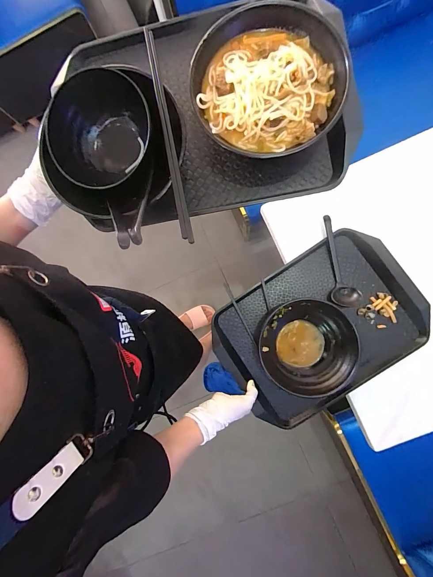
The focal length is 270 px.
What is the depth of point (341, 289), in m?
0.580
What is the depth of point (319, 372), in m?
0.515
